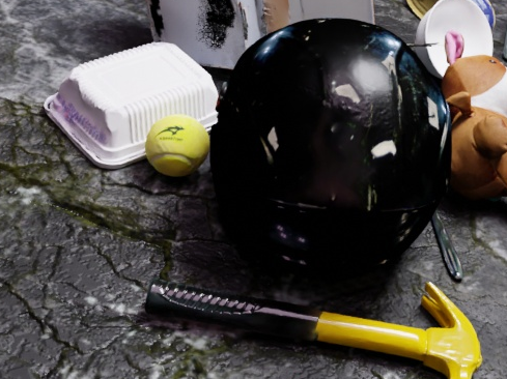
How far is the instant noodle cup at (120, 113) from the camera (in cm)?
105.0
